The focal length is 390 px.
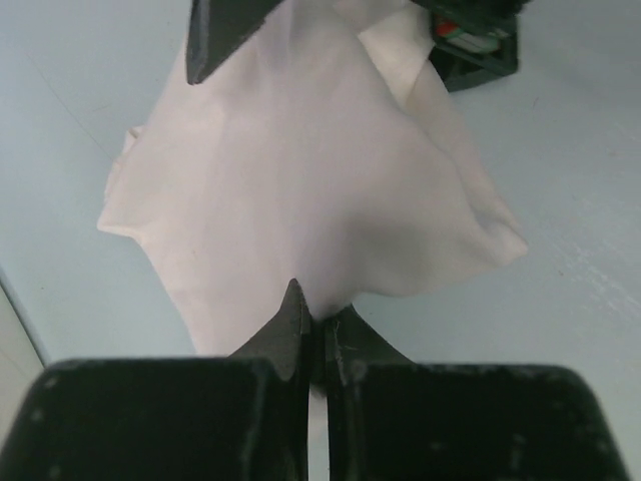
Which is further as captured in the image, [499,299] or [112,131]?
[112,131]

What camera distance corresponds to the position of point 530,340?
189 millimetres

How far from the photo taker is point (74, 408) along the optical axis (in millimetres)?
32

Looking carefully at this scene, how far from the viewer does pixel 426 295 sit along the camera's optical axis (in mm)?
210

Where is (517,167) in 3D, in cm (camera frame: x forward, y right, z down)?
(18.4, 9.2, -3.6)

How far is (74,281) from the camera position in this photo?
1.187 ft

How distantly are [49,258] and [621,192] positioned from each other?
450 mm

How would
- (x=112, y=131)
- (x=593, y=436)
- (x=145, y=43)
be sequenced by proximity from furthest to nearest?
(x=112, y=131), (x=145, y=43), (x=593, y=436)

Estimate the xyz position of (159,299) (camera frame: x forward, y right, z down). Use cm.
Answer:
(30.8, -13.0, 4.4)

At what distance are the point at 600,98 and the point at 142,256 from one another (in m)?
0.311

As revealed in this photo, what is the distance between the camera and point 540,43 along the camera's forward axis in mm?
175

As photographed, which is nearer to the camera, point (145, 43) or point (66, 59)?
point (145, 43)

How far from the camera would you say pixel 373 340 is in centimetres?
9.0

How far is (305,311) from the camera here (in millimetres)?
111

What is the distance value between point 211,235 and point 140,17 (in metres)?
0.175

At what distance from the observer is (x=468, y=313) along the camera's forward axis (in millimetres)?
201

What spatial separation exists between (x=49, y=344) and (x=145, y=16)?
1.064 ft
